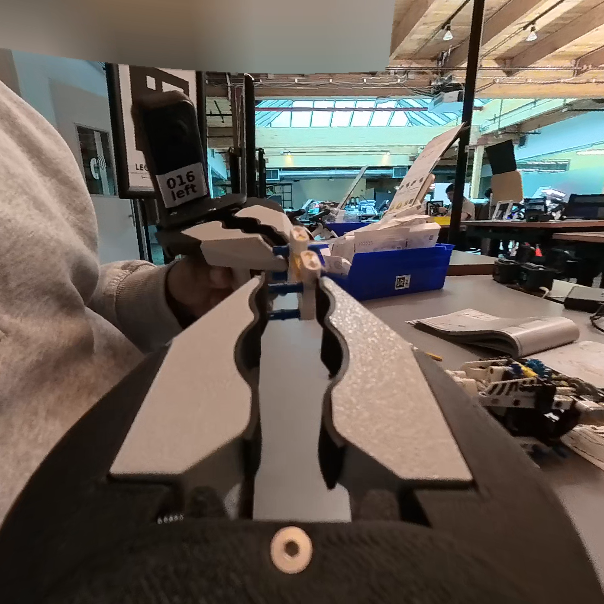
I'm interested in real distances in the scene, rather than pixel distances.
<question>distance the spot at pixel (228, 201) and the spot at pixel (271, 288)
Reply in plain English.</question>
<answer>Measured in 3D, the distance from the spot at pixel (228, 201) to the spot at pixel (271, 288) is 14.5 centimeters.</answer>
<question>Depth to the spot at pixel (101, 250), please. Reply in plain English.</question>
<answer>The distance from the camera to the spot at pixel (101, 250) is 399.9 centimeters.</answer>
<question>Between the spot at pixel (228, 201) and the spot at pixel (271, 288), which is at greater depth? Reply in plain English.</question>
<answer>Of the two, the spot at pixel (228, 201) and the spot at pixel (271, 288), the farther is the spot at pixel (228, 201).</answer>
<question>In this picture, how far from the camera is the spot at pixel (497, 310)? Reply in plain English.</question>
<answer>The camera sees the spot at pixel (497, 310) at a depth of 64.3 centimeters.</answer>
